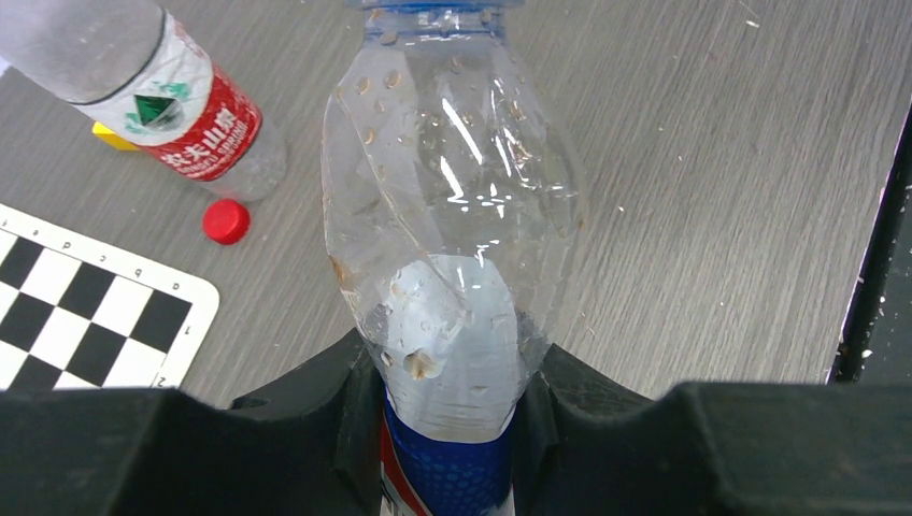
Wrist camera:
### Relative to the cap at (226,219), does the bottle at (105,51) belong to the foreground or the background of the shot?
the foreground

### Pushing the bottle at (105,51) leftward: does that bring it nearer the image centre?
no

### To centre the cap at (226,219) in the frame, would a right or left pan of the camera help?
left

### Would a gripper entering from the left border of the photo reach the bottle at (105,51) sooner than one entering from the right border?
yes

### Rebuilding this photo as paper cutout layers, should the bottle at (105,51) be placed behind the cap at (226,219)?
no

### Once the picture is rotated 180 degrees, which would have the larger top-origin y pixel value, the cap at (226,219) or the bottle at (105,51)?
the bottle

